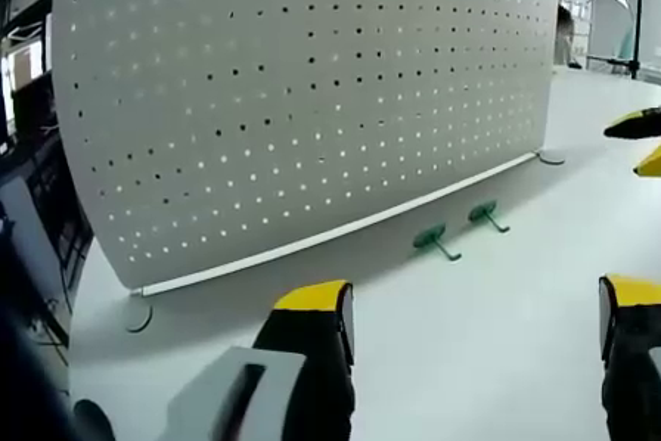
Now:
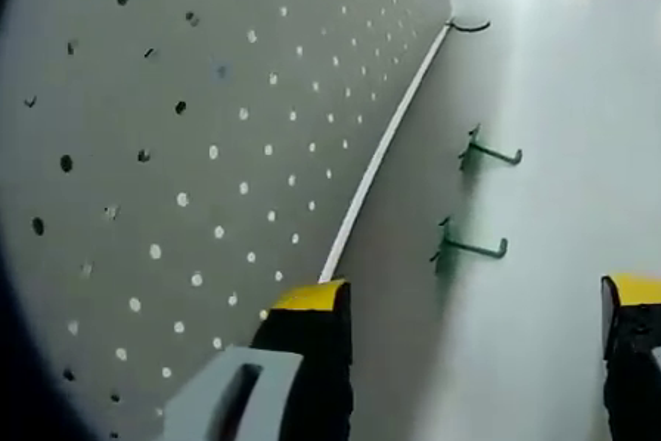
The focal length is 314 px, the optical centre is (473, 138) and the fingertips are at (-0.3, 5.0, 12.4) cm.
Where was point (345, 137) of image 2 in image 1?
[405, 174]
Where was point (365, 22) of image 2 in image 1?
[461, 122]
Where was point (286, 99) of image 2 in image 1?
[379, 137]
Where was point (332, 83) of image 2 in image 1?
[411, 144]
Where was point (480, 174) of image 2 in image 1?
[477, 227]
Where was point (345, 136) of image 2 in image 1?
[405, 173]
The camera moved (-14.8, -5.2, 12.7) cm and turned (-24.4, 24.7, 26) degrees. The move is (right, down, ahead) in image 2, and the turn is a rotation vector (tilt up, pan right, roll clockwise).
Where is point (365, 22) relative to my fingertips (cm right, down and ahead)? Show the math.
In image 1: (461, 122)
Lens distortion: too large to triangulate
Depth ≈ 21.5 cm
Right of the camera ≈ -8.1 cm
Down from the camera ≈ -8.7 cm
From the fingertips = (right, down, depth) − fingertips = (-8.1, -8.7, 21.5) − (-0.3, 5.0, 12.4) = (-7.8, -13.7, 9.1) cm
Would the fingertips close on that exact spot? no
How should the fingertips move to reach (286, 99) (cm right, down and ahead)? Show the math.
In image 1: (379, 137)
Lens distortion: too large to triangulate
Depth ≈ 14.7 cm
Right of the camera ≈ -10.1 cm
Down from the camera ≈ -2.1 cm
From the fingertips = (right, down, depth) − fingertips = (-10.1, -2.1, 14.7) − (-0.3, 5.0, 12.4) = (-9.8, -7.1, 2.3) cm
Would the fingertips close on that exact spot? no
